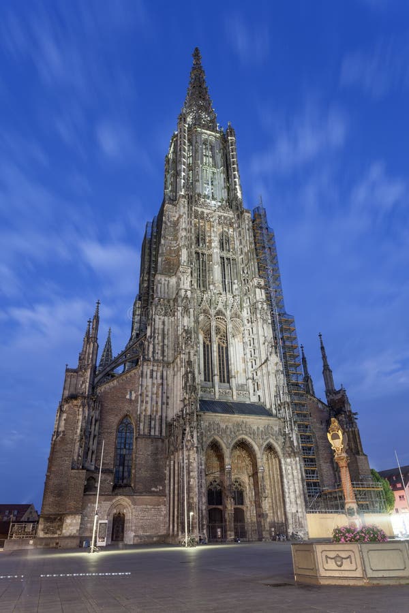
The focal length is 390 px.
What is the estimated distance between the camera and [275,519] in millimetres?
29188

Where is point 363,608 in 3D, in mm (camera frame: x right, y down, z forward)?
(2439, 4633, 5945)

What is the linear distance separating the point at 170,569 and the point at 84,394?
21.8 meters

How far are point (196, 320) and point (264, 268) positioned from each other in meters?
15.4

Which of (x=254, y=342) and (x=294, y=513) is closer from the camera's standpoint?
(x=294, y=513)

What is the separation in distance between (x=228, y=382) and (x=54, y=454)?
51.5 feet

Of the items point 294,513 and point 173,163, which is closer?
point 294,513

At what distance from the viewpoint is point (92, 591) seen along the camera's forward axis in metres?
8.02

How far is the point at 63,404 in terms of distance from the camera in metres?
32.1

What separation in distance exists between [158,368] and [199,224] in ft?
57.5

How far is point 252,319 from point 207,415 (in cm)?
1270

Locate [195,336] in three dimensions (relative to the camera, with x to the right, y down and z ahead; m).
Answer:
(-0.82, 2.71, 34.69)

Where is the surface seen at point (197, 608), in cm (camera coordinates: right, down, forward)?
(-11, 482, 619)

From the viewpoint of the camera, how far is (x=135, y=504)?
29.4 metres

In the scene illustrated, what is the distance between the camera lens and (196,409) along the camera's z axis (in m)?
28.7

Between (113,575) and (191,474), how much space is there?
52.9ft

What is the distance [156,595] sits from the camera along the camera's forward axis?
7383mm

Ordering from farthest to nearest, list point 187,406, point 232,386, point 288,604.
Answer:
point 232,386 → point 187,406 → point 288,604

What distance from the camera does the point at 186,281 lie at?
3709 centimetres

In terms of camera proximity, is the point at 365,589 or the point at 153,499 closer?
the point at 365,589

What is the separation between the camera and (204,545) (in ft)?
80.9

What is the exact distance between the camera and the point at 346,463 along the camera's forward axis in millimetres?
13141

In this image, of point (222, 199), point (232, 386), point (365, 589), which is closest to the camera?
point (365, 589)
